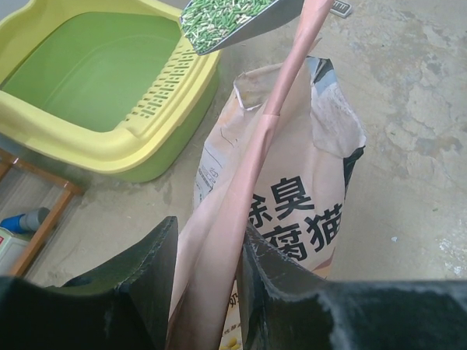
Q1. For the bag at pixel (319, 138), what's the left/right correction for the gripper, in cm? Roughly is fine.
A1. 7 cm to the right

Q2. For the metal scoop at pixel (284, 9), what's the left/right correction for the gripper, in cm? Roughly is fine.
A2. 5 cm to the right

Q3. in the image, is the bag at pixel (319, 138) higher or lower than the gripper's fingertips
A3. higher

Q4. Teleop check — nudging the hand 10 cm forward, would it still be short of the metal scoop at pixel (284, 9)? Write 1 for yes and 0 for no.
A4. 1

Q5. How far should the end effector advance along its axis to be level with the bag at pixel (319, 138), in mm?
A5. 53 mm

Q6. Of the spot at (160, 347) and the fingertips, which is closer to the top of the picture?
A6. the fingertips

